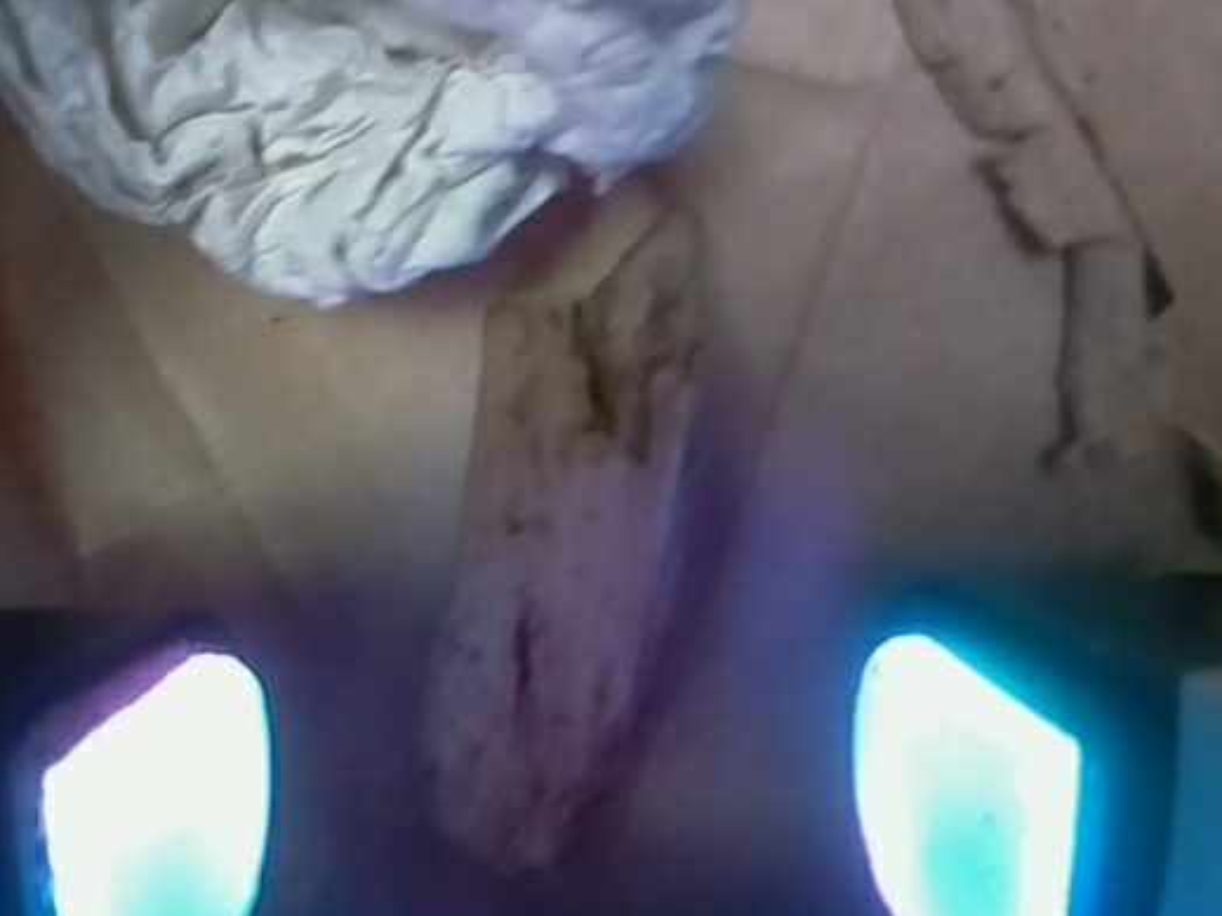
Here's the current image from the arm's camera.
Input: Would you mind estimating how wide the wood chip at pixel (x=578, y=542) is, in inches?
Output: My estimate is 0.8 in.
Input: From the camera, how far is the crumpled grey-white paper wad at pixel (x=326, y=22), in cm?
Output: Close to 5.6 cm.
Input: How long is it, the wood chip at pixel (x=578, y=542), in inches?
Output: 2.5 in, roughly.
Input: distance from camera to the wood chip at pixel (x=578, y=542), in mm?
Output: It's about 70 mm away.
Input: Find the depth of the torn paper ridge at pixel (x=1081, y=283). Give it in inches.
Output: 2.7 in or so.
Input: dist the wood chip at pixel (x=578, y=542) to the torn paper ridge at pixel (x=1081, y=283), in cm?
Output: 5.2 cm
